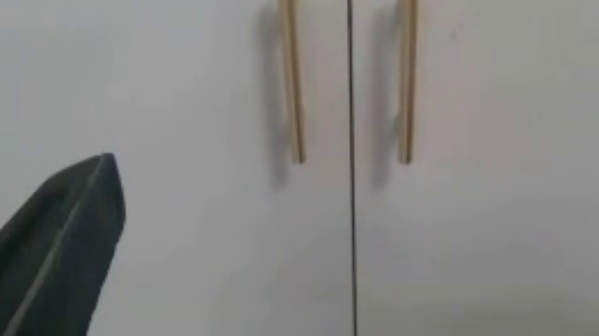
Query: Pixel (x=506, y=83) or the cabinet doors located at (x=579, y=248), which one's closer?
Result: Pixel (x=506, y=83).
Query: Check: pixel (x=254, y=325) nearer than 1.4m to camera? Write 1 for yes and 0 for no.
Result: 1
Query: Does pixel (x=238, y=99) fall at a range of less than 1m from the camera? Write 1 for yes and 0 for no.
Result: 1
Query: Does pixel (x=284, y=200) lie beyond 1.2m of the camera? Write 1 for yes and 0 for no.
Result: 0
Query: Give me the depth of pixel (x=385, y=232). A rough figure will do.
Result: 0.65m.
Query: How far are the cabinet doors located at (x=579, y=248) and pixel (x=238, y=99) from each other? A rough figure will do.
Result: 0.32m.
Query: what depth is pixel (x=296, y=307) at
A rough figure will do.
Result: 0.71m.
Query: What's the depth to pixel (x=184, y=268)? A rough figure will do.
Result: 0.69m.
